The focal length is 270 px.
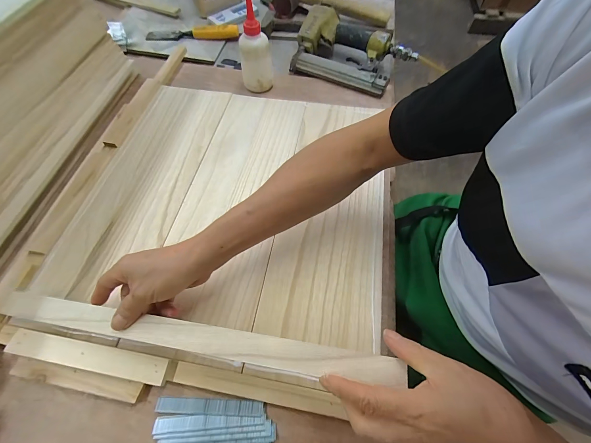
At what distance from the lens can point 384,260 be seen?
1.240ft

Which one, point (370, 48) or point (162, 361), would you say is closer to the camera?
point (162, 361)

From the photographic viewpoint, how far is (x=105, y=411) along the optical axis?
0.298 metres

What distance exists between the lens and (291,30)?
68.2cm

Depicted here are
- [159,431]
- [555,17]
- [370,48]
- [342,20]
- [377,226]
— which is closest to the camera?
[555,17]

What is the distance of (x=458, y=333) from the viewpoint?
1.106ft

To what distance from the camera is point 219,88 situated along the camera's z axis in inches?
22.99

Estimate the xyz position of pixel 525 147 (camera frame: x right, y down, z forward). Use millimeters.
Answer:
(169, -54, 200)

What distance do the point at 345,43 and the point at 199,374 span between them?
680 mm

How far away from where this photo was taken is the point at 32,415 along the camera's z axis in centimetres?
29.7

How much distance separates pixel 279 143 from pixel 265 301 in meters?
0.276

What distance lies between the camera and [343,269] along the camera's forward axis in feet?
1.186

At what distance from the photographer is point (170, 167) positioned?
45.5cm

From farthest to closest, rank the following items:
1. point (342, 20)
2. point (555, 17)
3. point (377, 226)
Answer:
1. point (342, 20)
2. point (377, 226)
3. point (555, 17)

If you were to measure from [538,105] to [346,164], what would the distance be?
155mm

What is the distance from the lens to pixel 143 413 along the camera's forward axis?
0.970 ft

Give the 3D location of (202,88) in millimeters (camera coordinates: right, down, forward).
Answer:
(-197, -281, 573)

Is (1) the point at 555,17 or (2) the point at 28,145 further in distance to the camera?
(2) the point at 28,145

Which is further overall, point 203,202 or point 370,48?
point 370,48

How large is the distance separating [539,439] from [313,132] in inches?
17.91

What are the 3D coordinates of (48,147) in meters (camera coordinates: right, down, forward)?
(-0.413, -0.124, 0.453)

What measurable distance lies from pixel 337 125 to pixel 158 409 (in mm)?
493

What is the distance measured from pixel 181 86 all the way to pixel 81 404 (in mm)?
557
